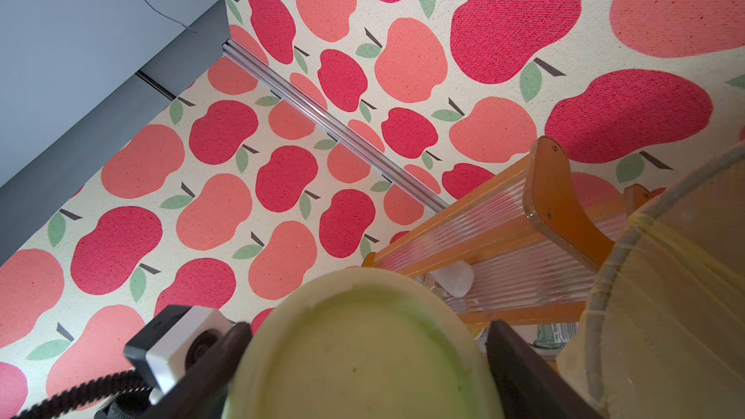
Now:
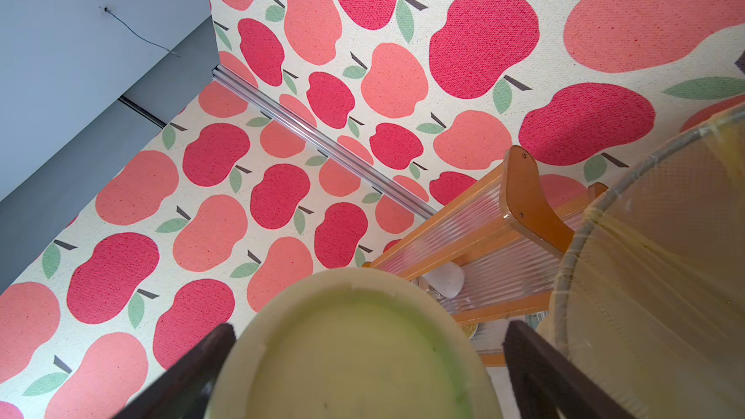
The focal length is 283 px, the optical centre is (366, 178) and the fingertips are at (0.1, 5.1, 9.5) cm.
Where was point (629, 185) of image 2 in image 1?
[692, 189]
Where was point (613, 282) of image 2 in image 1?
[661, 305]
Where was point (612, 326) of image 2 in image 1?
[657, 359]
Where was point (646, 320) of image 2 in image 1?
[700, 354]
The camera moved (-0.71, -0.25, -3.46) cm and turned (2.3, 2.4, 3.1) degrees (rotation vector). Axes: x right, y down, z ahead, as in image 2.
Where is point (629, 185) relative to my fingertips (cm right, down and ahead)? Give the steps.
In image 1: (692, 189)
Lens distortion: small
Corrected for the turn = (692, 189) rotated by (-2.3, -2.4, -3.1) degrees = (666, 183)
Shift in x = 666 - 629 = 37 px
Pixels from centre = 666 - 366 = 300 px
Depth = (focal length * move right - pixels from centre * move ahead) / shift = (283 * (-0.71) - 300 * (-3.46)) / 37 = (-200.93 - (-1038)) / 37 = 837.07 / 37 = 22.6 cm
Right of the camera = (x - centre x) * depth / focal length = (629 - 366) * 22.6 / 283 = 21.0 cm
Down from the camera = (y - centre y) * depth / focal length = (185 - 178) * 22.6 / 283 = 0.6 cm
From the fingertips = (right, down, depth) - fingertips = (21.0, 0.6, 22.6) - (0.1, 5.1, 9.5) = (20.9, -4.5, 13.1) cm
Is that point where the fingertips would close? no
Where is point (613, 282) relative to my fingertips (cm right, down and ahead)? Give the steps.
In image 1: (661, 305)
Lens distortion: small
Corrected for the turn = (661, 305) rotated by (-2.3, -2.4, -3.1) degrees = (649, 298)
Shift in x = 649 - 613 = 36 px
Pixels from centre = 649 - 366 = 283 px
Depth = (focal length * move right - pixels from centre * move ahead) / shift = (283 * (-0.71) - 283 * (-3.46)) / 36 = (-200.93 - (-979.18)) / 36 = 778.25 / 36 = 21.6 cm
Right of the camera ≈ 18.9 cm
Down from the camera ≈ 7.5 cm
From the fingertips = (right, down, depth) - fingertips = (18.9, 7.5, 21.6) - (0.1, 5.1, 9.5) = (18.8, 2.4, 12.1) cm
Is that point where the fingertips would close? no
